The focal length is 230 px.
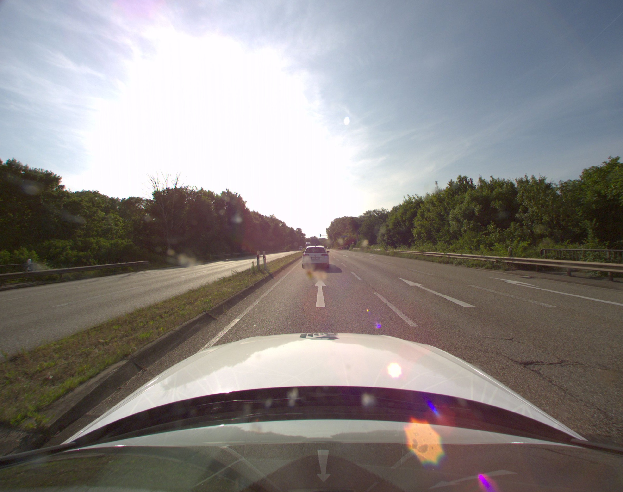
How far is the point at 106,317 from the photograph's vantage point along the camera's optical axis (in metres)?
5.07

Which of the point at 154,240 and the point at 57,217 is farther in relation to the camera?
the point at 154,240

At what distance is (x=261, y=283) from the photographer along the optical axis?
9.10 m

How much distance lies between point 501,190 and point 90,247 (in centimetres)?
3454

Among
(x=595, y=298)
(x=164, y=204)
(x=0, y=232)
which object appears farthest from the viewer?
(x=164, y=204)

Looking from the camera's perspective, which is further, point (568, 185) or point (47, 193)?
point (47, 193)

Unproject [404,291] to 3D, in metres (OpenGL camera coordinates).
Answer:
(2.81, -1.48, -7.42)

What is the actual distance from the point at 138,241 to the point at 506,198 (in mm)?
46294

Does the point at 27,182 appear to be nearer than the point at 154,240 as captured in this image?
Yes

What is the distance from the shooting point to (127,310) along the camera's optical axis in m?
5.53

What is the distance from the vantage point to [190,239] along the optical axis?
126ft

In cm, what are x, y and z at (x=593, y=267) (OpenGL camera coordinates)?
(996, -83, -838)

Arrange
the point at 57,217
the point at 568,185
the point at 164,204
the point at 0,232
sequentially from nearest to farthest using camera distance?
the point at 568,185, the point at 0,232, the point at 57,217, the point at 164,204

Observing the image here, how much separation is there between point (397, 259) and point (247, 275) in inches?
651

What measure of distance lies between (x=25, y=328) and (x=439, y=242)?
81.6 feet

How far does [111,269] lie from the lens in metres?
17.7

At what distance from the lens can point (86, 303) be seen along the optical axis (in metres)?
6.88

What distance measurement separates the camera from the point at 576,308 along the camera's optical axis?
5.30 m

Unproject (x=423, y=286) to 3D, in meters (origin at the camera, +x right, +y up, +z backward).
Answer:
(3.83, -1.47, -8.31)

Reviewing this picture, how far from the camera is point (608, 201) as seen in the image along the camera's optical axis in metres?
11.9

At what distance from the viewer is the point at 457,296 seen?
6.61m

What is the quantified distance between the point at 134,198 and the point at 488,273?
9246 centimetres

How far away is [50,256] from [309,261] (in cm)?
1939
